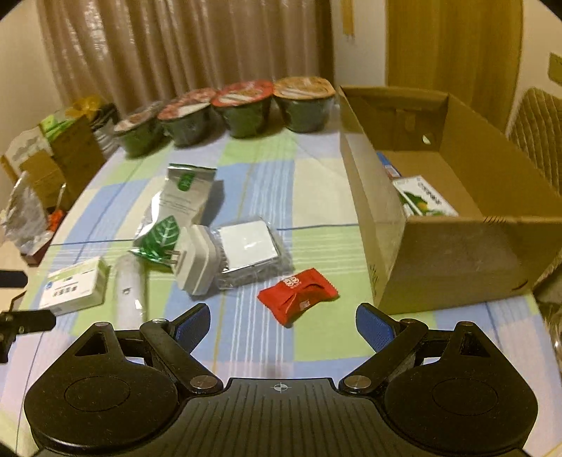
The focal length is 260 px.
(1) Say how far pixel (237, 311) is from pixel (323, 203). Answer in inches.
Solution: 6.7
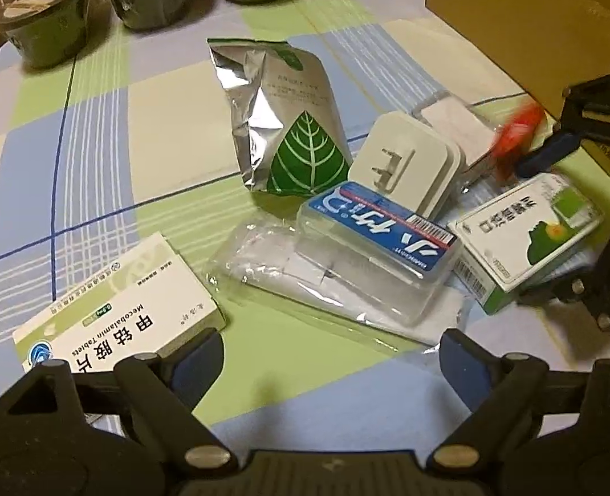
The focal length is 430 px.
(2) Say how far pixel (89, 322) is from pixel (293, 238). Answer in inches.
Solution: 4.6
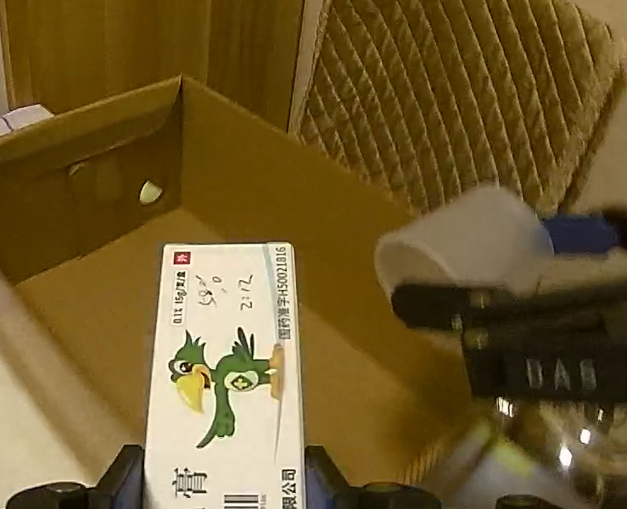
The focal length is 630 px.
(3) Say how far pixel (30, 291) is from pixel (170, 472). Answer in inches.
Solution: 12.7
